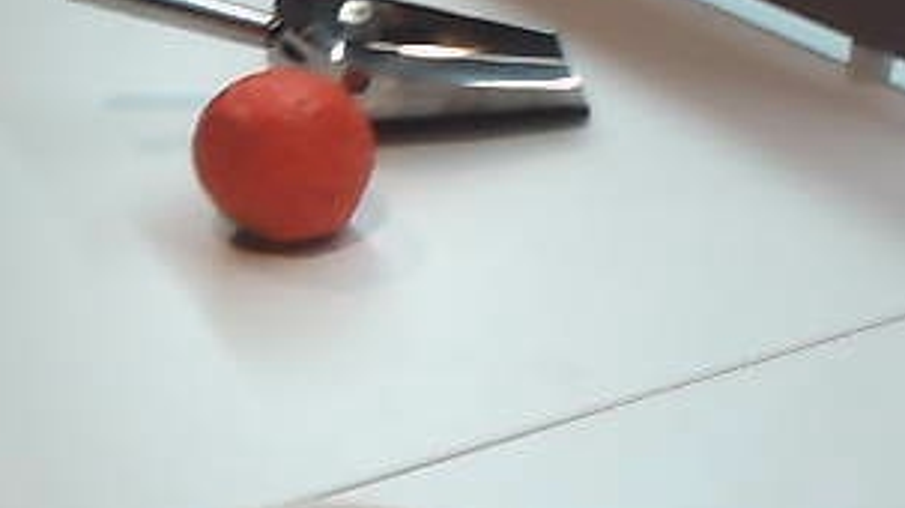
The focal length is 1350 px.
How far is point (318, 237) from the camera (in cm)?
57.5
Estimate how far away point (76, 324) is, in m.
0.516
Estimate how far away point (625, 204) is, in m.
0.601
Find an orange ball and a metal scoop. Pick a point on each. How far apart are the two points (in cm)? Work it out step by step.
Orange ball: at (285, 141), depth ≈ 53.5 cm
Metal scoop: at (416, 61), depth ≈ 65.8 cm
Difference across the image ≈ 6.6 cm
Depth difference = 65.8 − 53.5 = 12.3 cm
Distance = √(difference across the image² + depth difference²) = √(6.6² + 12.3²) = 14.0 cm
